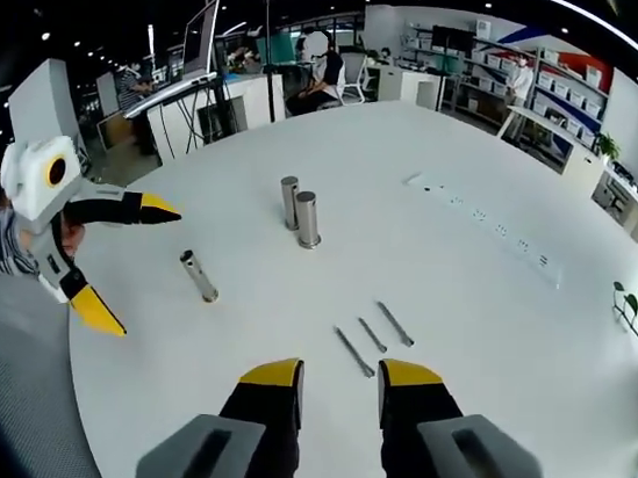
For this image, determine the depth of the pins at pixel (372, 334). Give it in inches. Return JSON. -> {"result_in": 7.9}
Tell me if the point at (166, 283) is nearer to the camera than 20 in. Return JSON. -> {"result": true}
the point at (495, 93) or the point at (162, 402) nearer to camera
Return JSON. -> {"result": "point at (162, 402)"}
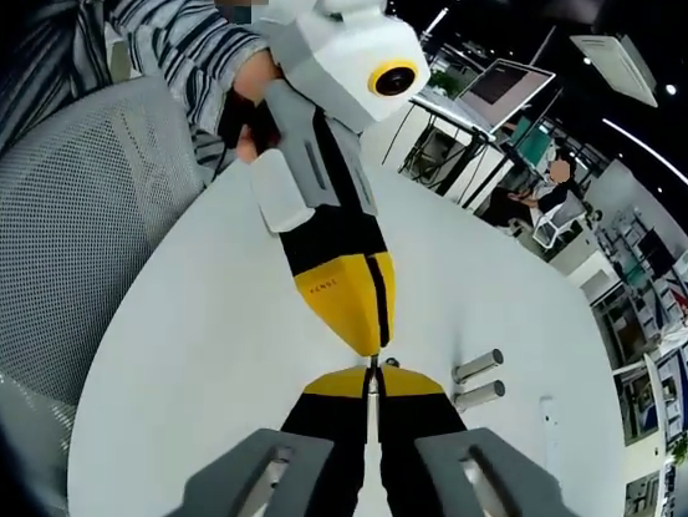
For this image, determine the depth of the point at (237, 246). Give it in inches. Return JSON. -> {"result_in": 10.7}
Tell me if the point at (265, 229) is nearer to the camera than 16 in. Return JSON. -> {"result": true}
the point at (200, 436) or the point at (336, 272) nearer to camera
Return JSON. -> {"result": "point at (336, 272)"}
